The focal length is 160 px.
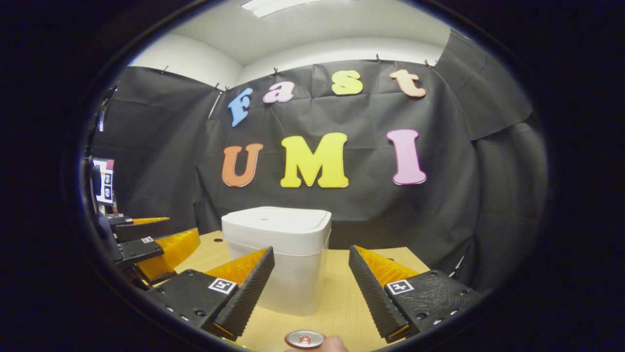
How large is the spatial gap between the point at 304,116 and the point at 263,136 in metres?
0.289

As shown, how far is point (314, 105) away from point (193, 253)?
1.104m

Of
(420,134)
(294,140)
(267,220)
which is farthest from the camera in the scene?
(294,140)

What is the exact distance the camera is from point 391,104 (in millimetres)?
671

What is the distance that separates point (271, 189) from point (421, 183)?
0.767 meters

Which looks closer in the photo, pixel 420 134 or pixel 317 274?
pixel 317 274

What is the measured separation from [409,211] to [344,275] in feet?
1.411

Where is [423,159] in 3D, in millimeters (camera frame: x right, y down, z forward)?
(515, -123, 600)

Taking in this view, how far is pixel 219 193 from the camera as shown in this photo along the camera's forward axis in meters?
0.922

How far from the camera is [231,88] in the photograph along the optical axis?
1.106m

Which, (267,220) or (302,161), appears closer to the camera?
(267,220)

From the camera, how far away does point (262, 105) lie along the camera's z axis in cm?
93.8

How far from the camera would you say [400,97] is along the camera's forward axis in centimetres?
64.9

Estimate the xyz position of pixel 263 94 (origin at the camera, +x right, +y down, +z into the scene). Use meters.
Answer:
(-0.389, -0.748, 0.957)

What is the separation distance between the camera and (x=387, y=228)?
648mm

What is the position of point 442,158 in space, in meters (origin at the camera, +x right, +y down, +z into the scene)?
(0.629, -0.130, 0.567)

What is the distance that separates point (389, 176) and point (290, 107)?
730 millimetres

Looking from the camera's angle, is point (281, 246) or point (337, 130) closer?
point (281, 246)

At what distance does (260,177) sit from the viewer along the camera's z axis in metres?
0.857

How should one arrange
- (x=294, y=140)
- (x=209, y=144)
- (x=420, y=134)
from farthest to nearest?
(x=209, y=144)
(x=294, y=140)
(x=420, y=134)

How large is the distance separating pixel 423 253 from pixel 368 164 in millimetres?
603

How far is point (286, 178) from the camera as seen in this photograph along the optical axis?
2.688 ft

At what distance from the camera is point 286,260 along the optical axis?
8.68 inches
